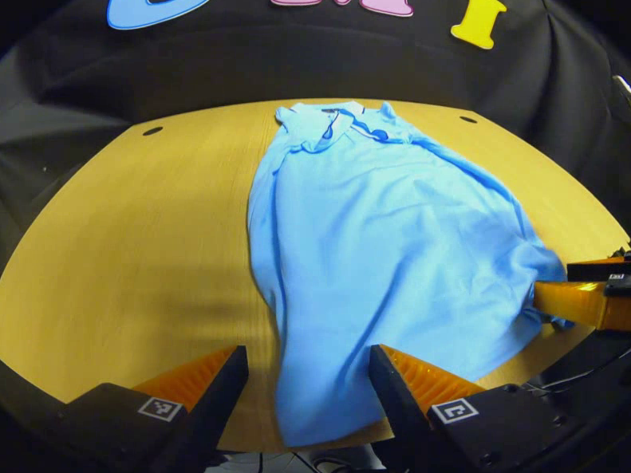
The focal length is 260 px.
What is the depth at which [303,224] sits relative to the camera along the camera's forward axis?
8.88 inches

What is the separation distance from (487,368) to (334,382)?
0.357ft

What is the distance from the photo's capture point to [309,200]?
0.256 m

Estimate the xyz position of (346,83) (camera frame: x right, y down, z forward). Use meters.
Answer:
(0.081, -0.459, 0.567)

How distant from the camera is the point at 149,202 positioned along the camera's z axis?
0.261m

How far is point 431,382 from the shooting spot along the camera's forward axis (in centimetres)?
8.9

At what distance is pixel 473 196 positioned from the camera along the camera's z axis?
0.879 ft

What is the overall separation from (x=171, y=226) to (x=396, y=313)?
0.725ft

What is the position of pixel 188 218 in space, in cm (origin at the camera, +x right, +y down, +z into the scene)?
(-12.8, -2.0, 23.9)

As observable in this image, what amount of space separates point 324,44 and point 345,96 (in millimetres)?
192

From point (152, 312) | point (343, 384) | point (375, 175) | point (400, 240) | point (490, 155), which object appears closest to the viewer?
point (343, 384)

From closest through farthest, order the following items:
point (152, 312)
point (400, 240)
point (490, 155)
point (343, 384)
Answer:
point (343, 384)
point (152, 312)
point (400, 240)
point (490, 155)

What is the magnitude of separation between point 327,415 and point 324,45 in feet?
2.335

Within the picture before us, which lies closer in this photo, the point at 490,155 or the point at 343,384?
the point at 343,384

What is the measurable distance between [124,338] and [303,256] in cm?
16.2

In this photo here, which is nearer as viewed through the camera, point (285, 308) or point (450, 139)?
point (285, 308)

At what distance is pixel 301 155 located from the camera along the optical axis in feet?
1.083

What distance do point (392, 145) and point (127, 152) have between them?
0.497 meters

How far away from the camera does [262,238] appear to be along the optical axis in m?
0.215

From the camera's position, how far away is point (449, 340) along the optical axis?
145 millimetres

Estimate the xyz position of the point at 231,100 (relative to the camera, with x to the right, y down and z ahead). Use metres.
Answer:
(-0.219, -0.404, 0.561)

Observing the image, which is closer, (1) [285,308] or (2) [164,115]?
(1) [285,308]

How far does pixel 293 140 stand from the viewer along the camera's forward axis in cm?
35.5
